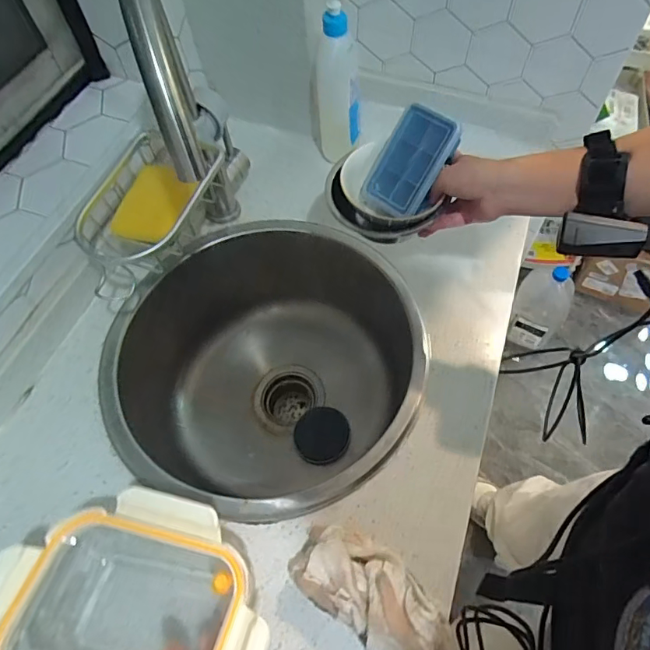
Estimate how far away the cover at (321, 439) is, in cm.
73.8
